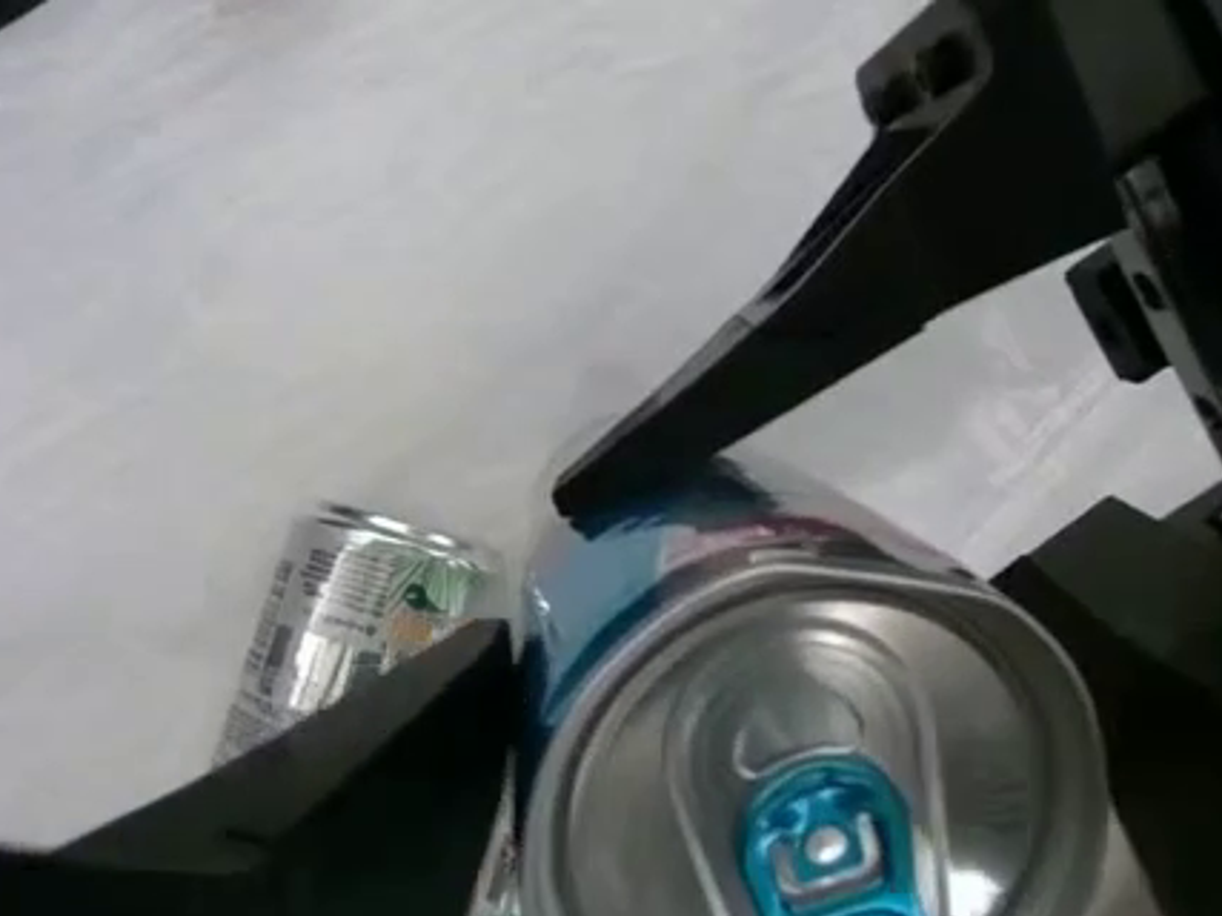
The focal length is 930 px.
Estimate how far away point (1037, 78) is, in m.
0.100
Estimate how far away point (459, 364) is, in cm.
28.6
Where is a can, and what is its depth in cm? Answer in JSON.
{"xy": [811, 759], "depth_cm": 9.1}
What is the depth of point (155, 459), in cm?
26.5
